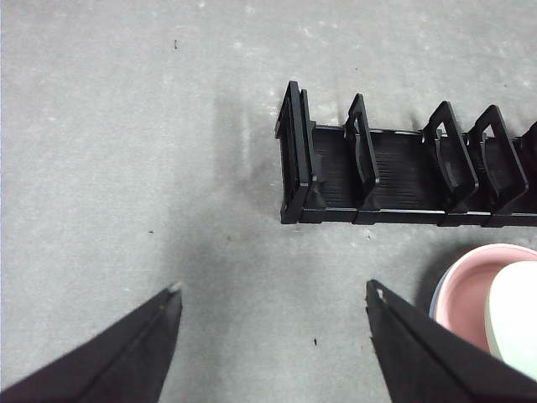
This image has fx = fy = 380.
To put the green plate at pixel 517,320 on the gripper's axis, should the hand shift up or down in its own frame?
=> down
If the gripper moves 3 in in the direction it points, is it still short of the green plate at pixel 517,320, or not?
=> yes
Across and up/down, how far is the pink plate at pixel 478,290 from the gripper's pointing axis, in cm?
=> right 19.9, down 14.2
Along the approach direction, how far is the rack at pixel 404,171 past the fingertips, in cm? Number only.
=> 31.6
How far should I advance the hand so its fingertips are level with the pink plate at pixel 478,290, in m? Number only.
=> 0.218
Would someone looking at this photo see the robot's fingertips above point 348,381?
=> yes
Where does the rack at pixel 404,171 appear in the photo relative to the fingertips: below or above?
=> above
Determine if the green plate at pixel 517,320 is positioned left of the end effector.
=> no
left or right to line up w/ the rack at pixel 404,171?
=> right
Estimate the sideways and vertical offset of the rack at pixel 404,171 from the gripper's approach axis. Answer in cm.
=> right 14.7, down 4.9
